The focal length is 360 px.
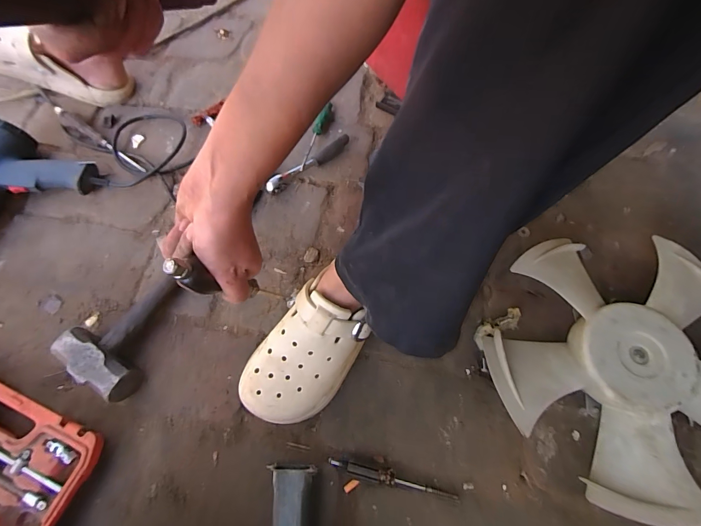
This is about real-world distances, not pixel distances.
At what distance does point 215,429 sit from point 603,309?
478mm

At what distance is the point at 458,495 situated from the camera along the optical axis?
39.7 cm

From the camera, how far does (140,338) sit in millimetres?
472

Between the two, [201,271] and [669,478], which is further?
[669,478]

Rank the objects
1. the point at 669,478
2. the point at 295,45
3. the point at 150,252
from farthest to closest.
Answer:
1. the point at 150,252
2. the point at 669,478
3. the point at 295,45

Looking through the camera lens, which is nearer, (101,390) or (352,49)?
(352,49)

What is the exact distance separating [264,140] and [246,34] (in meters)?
0.577

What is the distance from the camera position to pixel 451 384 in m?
0.441

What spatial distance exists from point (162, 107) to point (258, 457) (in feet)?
1.962

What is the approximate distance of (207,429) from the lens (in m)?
0.436

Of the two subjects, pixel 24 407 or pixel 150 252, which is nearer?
pixel 24 407

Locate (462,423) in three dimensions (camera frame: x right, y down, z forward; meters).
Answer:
(0.131, 0.188, 0.422)

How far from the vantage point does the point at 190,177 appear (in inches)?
10.86

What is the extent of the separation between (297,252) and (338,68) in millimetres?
292

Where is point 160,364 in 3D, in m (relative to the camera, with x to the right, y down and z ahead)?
(-0.247, 0.133, 0.468)

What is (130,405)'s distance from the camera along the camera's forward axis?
0.450m

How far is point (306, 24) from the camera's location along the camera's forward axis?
0.248 meters

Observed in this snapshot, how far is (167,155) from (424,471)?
23.46 inches

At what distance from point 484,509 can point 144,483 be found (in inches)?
15.24

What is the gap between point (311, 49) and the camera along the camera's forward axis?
0.254 meters

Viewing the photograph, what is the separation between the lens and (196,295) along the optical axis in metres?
0.497

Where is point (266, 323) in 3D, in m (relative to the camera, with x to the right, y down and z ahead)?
(-0.114, 0.082, 0.484)

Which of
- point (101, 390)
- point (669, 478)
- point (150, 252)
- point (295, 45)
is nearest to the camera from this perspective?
point (295, 45)
